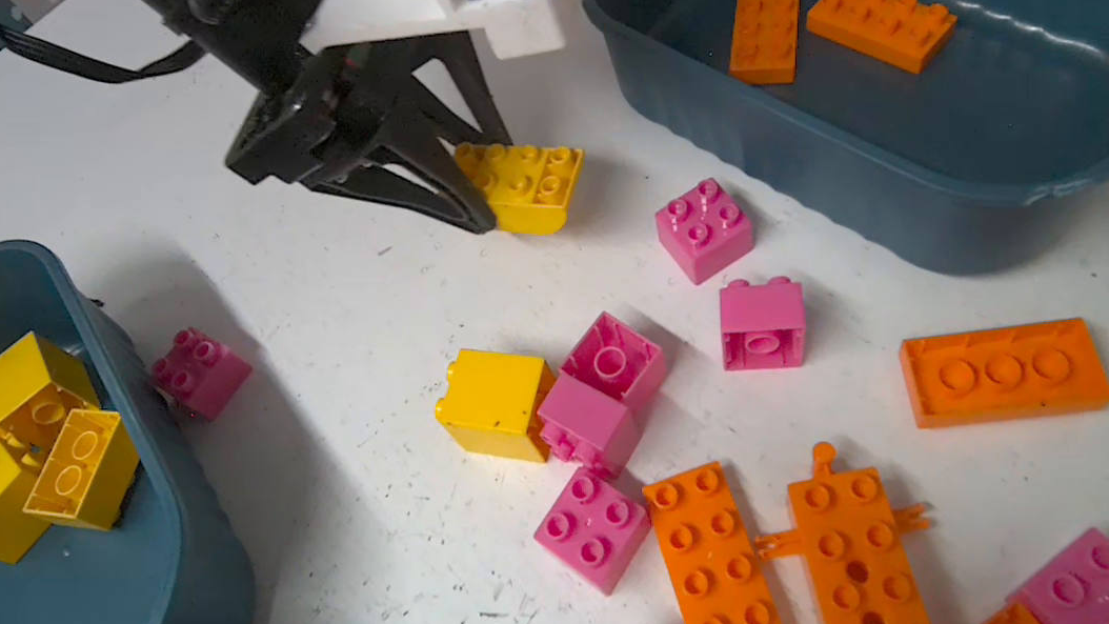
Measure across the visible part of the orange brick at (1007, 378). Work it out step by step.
Physical span ≈ 3.5 cm
Endpoints: (1001, 328), (1012, 418)
Span in pixels = √((1012 - 1001)² + (418 - 328)²) = 91 px
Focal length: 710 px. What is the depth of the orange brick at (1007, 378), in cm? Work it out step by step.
Depth = focal length · physical span / span in pixels = 710 · 3.5 / 91 = 27.3 cm
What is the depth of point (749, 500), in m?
0.275
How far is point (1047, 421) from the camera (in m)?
0.264
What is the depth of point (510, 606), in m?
0.278
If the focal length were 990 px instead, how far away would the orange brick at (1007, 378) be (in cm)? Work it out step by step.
Depth = focal length · physical span / span in pixels = 990 · 3.5 / 91 = 38.1 cm
